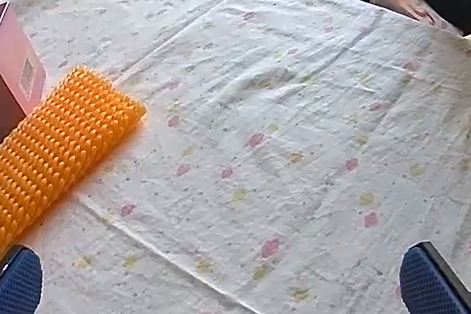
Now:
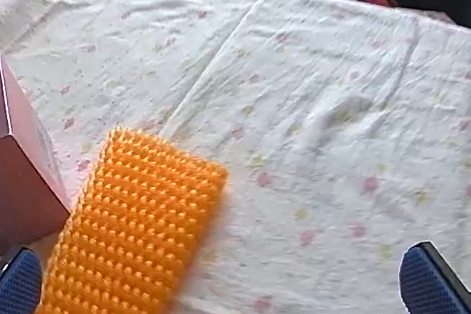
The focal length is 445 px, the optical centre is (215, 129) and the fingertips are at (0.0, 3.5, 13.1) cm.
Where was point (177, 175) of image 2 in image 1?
[103, 104]
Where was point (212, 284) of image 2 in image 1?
[100, 188]
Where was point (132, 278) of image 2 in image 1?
[41, 166]
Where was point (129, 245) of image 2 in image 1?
[49, 144]
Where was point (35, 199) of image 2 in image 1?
[5, 107]
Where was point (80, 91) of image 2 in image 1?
[80, 42]
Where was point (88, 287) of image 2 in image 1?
[12, 167]
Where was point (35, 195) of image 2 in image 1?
[5, 104]
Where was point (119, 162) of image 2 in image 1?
[68, 88]
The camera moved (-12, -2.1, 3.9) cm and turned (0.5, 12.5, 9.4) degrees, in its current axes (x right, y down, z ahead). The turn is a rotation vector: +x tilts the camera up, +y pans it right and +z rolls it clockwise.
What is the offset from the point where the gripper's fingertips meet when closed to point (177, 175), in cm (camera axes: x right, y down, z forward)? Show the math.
Same point in image 1: (103, 104)
Lens distortion: small
Without the rotation = (103, 104) rotated by (-0.5, -12.5, -9.4) degrees = (-10, 135)
Shift in x = -10 − 177 = -187 px
Pixels from centre = -10 − 215 = -225 px
Depth = (focal length × move right − pixels from centre × move ahead) ÷ shift = (445 × (-12) − (-225) × 3.9) ÷ (-187) = (-5340 − (-877.5)) ÷ (-187) = -4462.5 ÷ (-187) = 23.9 cm
Right of the camera = (x − centre x) × depth ÷ focal length = (177 − 215) × 23.9 ÷ 445 = -2.0 cm
Down from the camera = (y − centre y) × depth ÷ focal length = (175 − 129) × 23.9 ÷ 445 = 2.5 cm
Offset = (right, down, depth) − fingertips = (-2.0, 2.5, 23.9) − (0.0, 3.5, 13.1) = (-2.0, -1.0, 10.8) cm
Would closing now pinch that exact spot? no
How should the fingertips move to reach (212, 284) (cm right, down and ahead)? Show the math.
Same point in image 1: (100, 188)
Lens distortion: small
Without the rotation = (100, 188) rotated by (-0.5, -12.5, -9.4) degrees = (2, 225)
Shift in x = 2 − 212 = -210 px
Pixels from centre = 2 − 215 = -213 px
Depth = (focal length × move right − pixels from centre × move ahead) ÷ shift = (445 × (-12) − (-213) × 3.9) ÷ (-210) = (-5340 − (-830.7)) ÷ (-210) = -4509.3 ÷ (-210) = 21.5 cm
Right of the camera ≈ -0.1 cm
Down from the camera ≈ 7.8 cm
Offset = (right, down, depth) − fingertips = (-0.1, 7.8, 21.5) − (0.0, 3.5, 13.1) = (-0.1, 4.3, 8.4) cm
Would closing now pinch that exact spot? no
